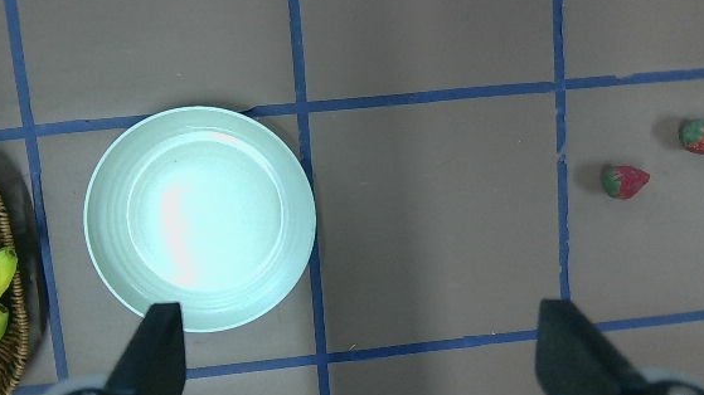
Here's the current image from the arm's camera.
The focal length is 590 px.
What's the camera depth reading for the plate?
It's roughly 52.1 cm from the lens.

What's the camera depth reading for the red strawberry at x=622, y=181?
It's roughly 52.6 cm from the lens.

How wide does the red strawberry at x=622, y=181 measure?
It's about 3.7 cm across.

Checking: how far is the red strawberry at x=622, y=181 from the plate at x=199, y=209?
They're about 37.8 cm apart.

